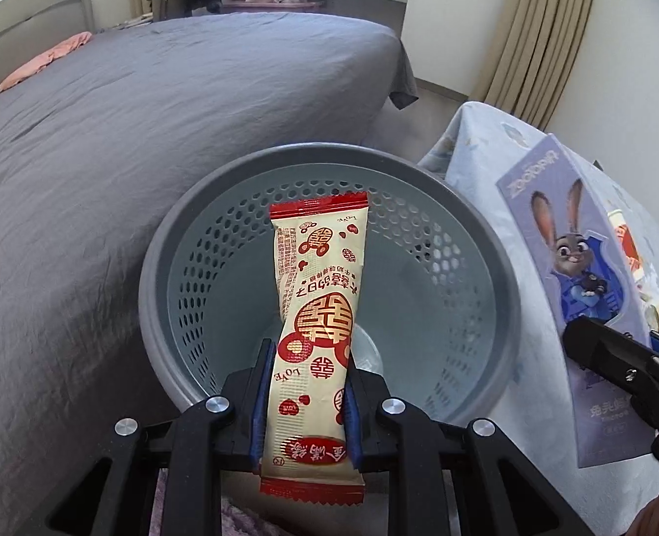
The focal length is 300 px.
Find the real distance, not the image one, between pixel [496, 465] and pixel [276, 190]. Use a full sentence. The 3D distance between pixel [496, 465] and pixel [276, 190] comes to 0.271 m.
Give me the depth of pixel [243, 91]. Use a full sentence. The image puts pixel [243, 91] at a depth of 0.323 m.
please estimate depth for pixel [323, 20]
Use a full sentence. The depth of pixel [323, 20] is 0.712 m.
